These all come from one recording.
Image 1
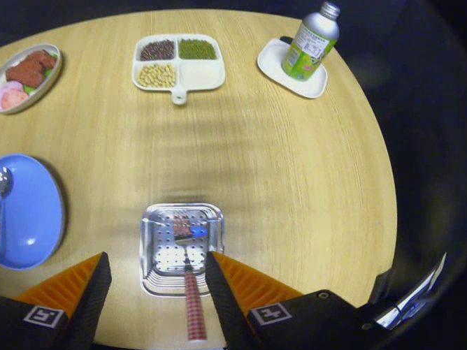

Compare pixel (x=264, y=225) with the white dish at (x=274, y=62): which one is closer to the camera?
Pixel (x=264, y=225)
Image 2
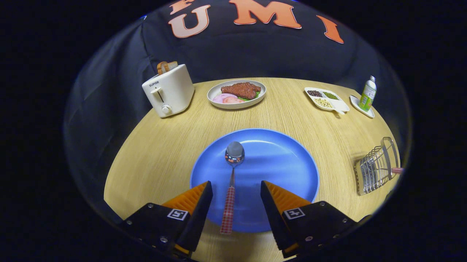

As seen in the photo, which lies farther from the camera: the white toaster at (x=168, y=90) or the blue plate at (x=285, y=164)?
The white toaster
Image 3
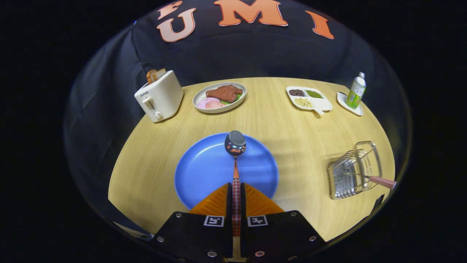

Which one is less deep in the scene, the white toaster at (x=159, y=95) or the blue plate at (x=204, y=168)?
The blue plate
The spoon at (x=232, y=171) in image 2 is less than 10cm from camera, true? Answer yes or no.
No
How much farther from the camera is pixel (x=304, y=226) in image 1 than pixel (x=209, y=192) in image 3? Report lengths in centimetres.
11.0cm
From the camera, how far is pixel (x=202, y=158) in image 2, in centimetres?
About 20.1cm
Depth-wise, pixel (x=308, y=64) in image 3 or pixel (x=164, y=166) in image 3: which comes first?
Pixel (x=164, y=166) in image 3
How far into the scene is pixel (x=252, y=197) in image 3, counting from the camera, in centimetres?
About 10.0cm
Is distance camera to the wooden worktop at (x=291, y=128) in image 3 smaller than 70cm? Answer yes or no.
Yes
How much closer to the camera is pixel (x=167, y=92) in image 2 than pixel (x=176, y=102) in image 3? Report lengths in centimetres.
12.6cm
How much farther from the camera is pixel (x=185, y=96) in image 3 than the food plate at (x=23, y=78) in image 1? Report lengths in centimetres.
26.5cm
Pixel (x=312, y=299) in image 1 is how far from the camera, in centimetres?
About 8.4cm
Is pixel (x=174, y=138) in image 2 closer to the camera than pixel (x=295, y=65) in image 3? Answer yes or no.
Yes
